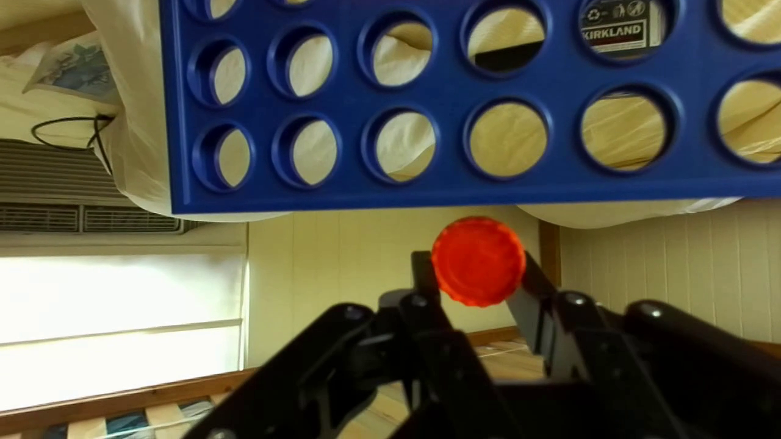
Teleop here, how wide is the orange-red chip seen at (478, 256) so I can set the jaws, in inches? Best guess: 1.2 in.
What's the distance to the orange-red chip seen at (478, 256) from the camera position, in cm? 14.9 cm.
